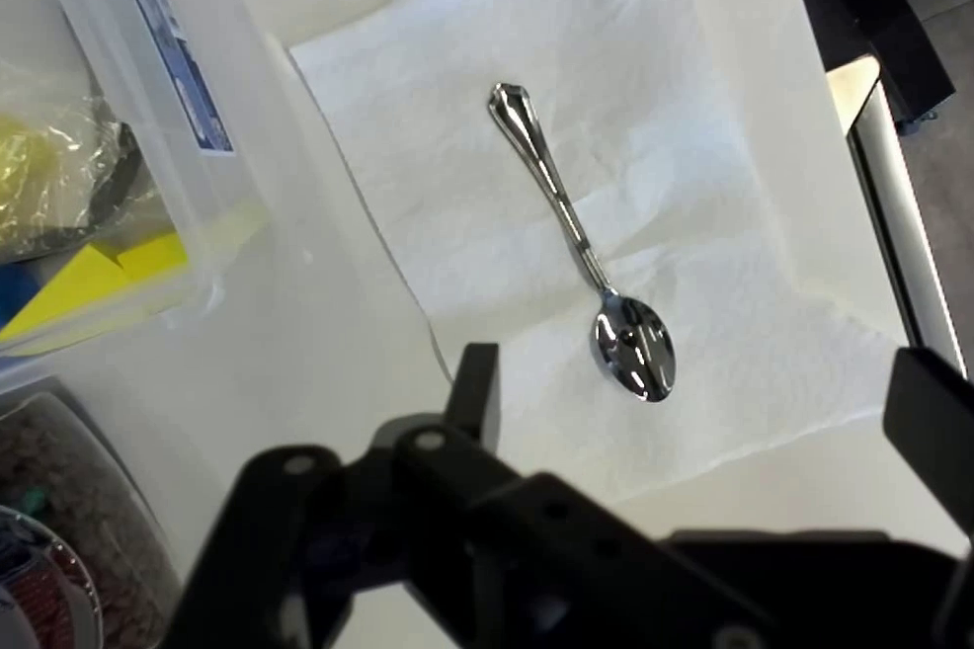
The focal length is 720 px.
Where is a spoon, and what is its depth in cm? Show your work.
Location: (631, 334)
Edge pixels: (495, 86), (663, 398)
Size in pixels = √((663 - 495)² + (398 - 86)²) = 354 px
Real size ≈ 17.4 cm
Depth = focal length × real size / size in pixels = 720 × 17.4 / 354 = 35.4 cm
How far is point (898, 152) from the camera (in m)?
0.39
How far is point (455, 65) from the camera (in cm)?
33.9
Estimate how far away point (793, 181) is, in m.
0.35
